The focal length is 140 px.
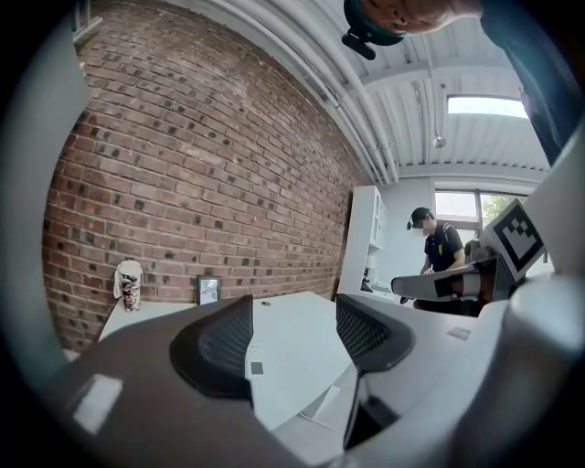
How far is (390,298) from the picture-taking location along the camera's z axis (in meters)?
1.119

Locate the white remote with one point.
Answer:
(256,366)

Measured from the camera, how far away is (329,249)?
135.4cm

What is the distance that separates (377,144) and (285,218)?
166.1 centimetres

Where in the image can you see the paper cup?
[129, 285]

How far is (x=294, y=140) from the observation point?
0.897 m

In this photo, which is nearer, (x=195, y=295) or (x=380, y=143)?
(x=195, y=295)

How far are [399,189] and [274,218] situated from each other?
8.275 ft

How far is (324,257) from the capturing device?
1314 mm

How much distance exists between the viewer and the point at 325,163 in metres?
1.186

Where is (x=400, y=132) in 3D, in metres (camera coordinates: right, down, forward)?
(1.498, -1.413, 1.419)

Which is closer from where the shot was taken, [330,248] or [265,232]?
[265,232]

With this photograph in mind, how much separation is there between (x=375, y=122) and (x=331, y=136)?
0.516m

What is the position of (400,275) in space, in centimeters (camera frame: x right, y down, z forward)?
(174.4, 72.5, 190.5)

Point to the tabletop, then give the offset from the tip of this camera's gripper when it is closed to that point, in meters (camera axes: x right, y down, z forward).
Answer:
(293, 320), offset (-0.013, 0.396, 0.522)

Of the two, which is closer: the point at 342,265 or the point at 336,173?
the point at 336,173

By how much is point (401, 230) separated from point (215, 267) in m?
2.631

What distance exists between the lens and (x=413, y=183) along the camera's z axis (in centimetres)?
198.6

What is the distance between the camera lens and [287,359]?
36.4cm

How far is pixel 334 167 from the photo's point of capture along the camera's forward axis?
129.2 centimetres

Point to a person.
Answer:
(441,252)
